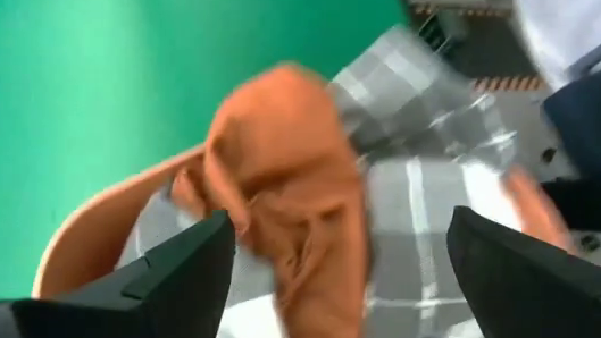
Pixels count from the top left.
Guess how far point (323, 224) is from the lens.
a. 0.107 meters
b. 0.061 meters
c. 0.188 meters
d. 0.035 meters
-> c
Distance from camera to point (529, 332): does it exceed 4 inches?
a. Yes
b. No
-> b
